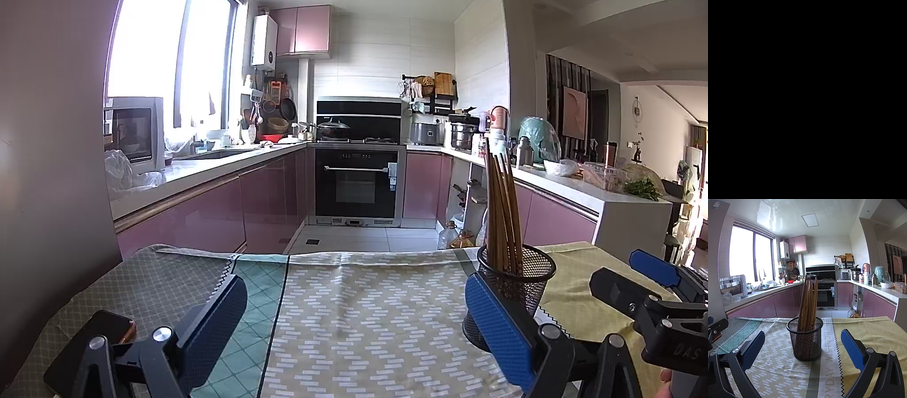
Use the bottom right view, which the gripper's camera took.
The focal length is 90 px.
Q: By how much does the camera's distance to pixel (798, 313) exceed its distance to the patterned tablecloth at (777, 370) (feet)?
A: 6.8 feet
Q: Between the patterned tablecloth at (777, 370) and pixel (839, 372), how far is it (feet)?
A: 0.5 feet
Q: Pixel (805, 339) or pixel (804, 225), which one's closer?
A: Pixel (805, 339)
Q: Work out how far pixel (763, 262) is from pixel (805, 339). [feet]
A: 7.6 feet
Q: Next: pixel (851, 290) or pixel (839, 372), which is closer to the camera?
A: Pixel (839, 372)
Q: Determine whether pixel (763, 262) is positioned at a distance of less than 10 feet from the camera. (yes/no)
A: Yes
